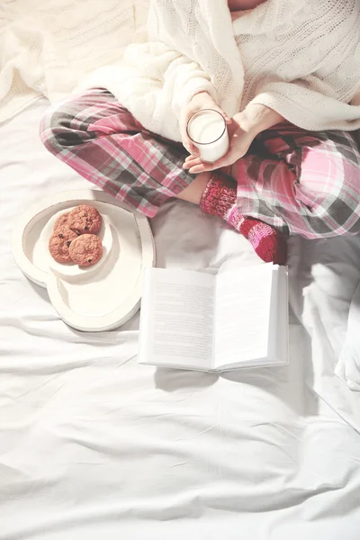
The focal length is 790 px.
> distance camera the white serving tray at pixel (96, 283)
Report lengths in cm.
159 cm.
> How far away does the open book at pixel (214, 318) sit from the point where this was shot in cm?
152 cm.
> How far is the book page at pixel (242, 315) from where the picture was taken in cm?
148 cm.
